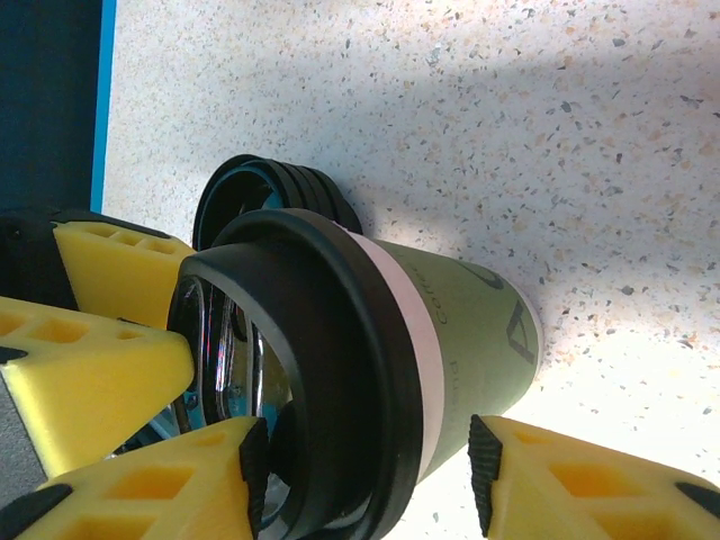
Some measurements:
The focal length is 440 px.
Q: Q: distance between the surface at (430, 289) and the surface at (512, 142) (mm)? Answer in a sentence.
A: Measured point to point, the surface at (430, 289) and the surface at (512, 142) are 106 mm apart.
Q: Which is nearer to the camera, would you say: the surface at (512, 142) or the surface at (513, 388)? Answer in a sentence.
A: Of the surface at (512, 142) and the surface at (513, 388), the one in front from the camera's view is the surface at (513, 388).
Q: How much farther from the camera is the surface at (114, 176) than the surface at (430, 289) (mm)? Answer in a sentence.
A: The surface at (114, 176) is more remote from the camera than the surface at (430, 289) by 389 mm.
Q: Give me the depth of the surface at (213, 429). I need it in mm. Answer in a sentence.
A: In camera coordinates, the surface at (213, 429) has a depth of 82 mm.
Q: The surface at (500, 118) and the surface at (623, 442): which is further from the camera? Answer in a sentence.
A: In this photo, of the surface at (500, 118) and the surface at (623, 442), the more distant one is the surface at (500, 118).
